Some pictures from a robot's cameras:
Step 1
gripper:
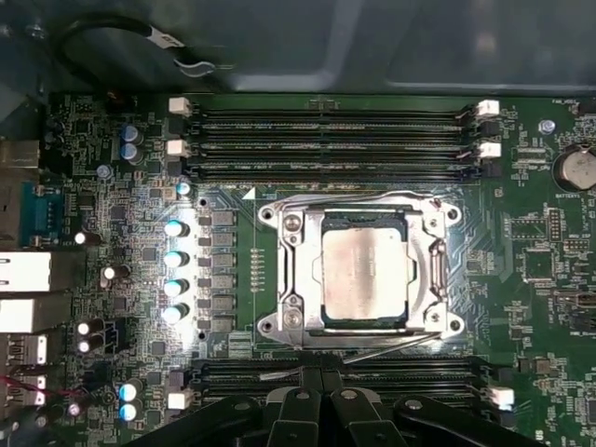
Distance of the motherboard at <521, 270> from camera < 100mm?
no

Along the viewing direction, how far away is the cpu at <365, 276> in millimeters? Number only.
180

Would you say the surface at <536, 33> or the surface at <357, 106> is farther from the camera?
surface at <357, 106>

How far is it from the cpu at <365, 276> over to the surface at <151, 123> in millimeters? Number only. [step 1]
134

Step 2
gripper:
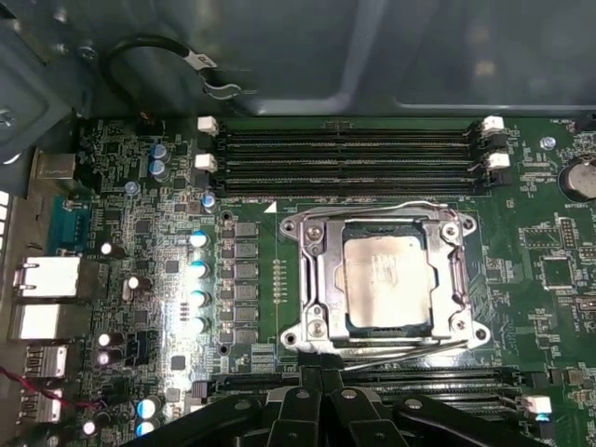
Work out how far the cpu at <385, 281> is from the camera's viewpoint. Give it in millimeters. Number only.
181

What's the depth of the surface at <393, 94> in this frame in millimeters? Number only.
192

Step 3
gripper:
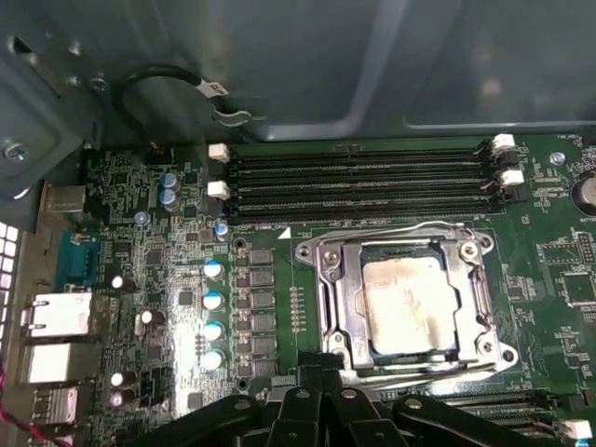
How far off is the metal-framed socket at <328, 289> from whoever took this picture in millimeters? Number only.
180

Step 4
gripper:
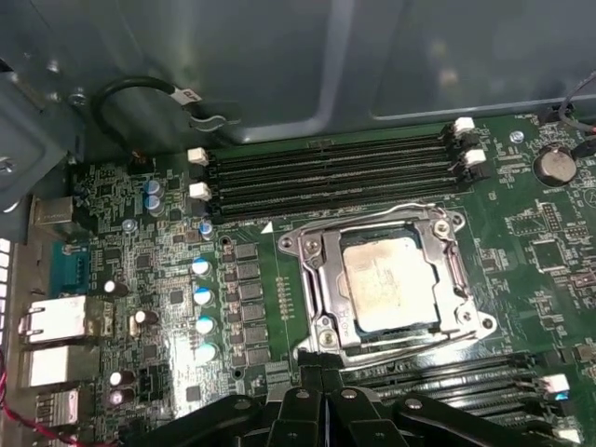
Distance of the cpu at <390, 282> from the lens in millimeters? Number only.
185

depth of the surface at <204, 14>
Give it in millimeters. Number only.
138

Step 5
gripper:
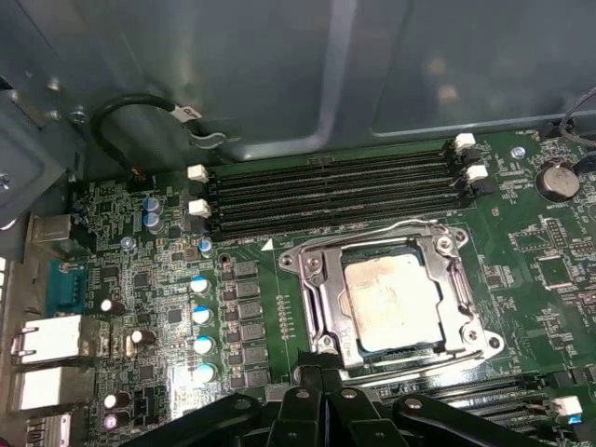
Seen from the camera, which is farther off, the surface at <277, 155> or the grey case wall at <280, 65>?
surface at <277, 155>

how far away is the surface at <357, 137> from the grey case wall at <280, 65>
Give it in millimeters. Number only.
71

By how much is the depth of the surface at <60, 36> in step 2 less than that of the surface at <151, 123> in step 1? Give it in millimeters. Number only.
50

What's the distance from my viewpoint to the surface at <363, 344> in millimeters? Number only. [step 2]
181

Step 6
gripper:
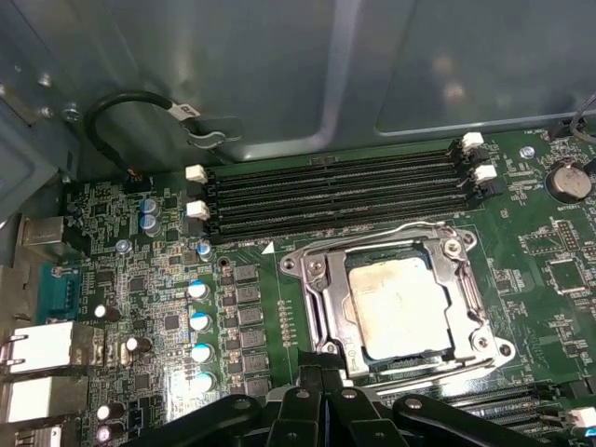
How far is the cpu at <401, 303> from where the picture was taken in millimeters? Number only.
174

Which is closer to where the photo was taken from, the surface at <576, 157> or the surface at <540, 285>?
surface at <540, 285>

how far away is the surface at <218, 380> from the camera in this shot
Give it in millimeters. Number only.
168

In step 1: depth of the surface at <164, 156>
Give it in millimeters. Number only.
189

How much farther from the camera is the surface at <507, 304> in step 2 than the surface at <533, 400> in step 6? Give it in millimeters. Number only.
25

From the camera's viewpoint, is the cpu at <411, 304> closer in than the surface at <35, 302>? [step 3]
no

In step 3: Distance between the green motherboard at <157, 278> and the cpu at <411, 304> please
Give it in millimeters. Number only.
124

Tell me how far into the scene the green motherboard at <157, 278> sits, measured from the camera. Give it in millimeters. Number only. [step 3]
183

